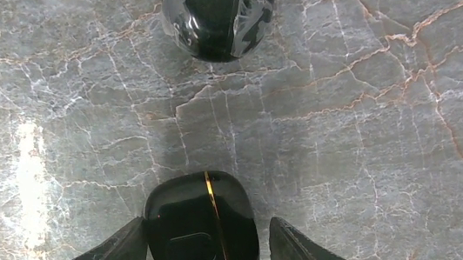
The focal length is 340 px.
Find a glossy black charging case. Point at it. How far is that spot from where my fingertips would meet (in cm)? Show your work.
Where the fingertips would meet: at (208, 226), depth: about 14.9 cm
Glossy black charging case: at (199, 221), depth: about 13.1 cm
Ahead = object depth - fingertip depth = 13.1 - 14.9 = -1.8 cm
Right of the fingertips: about -0.3 cm
Down from the fingertips: about -0.5 cm
Straight-line distance = sqrt(ahead^2 + right^2 + down^2) = sqrt((-1.8)^2 + (-0.3)^2 + (-0.5)^2) = 1.9 cm
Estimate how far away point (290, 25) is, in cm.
13.9
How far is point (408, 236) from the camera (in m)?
0.169
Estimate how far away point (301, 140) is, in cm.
15.1
